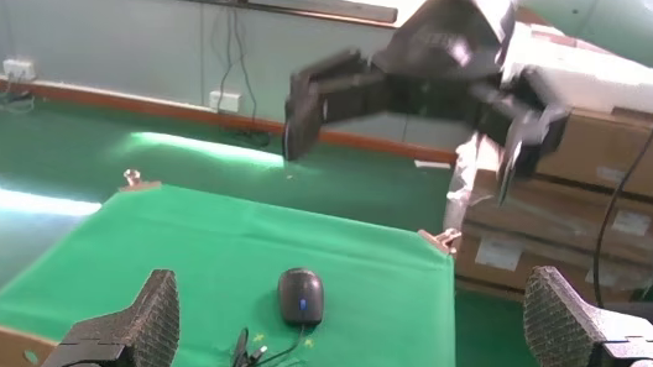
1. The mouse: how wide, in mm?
46
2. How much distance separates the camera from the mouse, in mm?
547
